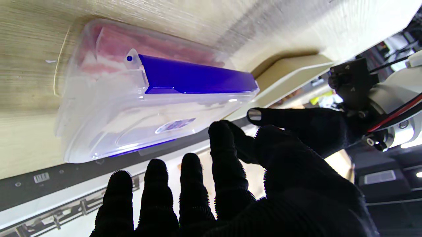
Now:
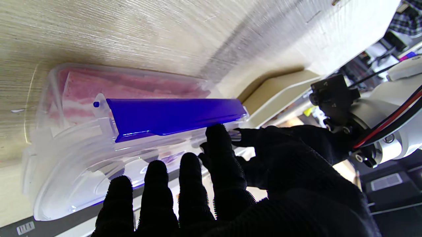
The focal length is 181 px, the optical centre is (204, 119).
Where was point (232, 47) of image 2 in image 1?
[251, 20]
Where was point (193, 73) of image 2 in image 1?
[210, 43]
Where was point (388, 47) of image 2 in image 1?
[410, 41]
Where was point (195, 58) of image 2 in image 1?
[214, 28]
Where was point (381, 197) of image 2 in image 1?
[372, 190]
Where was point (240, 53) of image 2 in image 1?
[258, 27]
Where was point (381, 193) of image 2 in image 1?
[372, 187]
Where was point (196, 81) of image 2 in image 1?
[212, 51]
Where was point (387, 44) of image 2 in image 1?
[409, 37]
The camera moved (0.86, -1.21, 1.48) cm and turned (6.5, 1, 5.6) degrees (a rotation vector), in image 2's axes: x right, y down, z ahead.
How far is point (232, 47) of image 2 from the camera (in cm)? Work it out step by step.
Same point in image 1: (251, 20)
Lens distortion: small
Corrected for the turn = (251, 20) rotated by (-6.5, -1, -5.6) degrees = (237, 42)
Parallax in x = 237 - 232 = 5 px, too small to triangulate
Estimated depth: about 20.2 cm
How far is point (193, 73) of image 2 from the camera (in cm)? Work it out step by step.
Same point in image 1: (210, 43)
Lens distortion: small
Corrected for the turn = (210, 43) rotated by (-6.5, -1, -5.6) degrees = (200, 66)
Parallax in x = 200 - 193 = 7 px, too small to triangulate
Estimated depth: about 21.0 cm
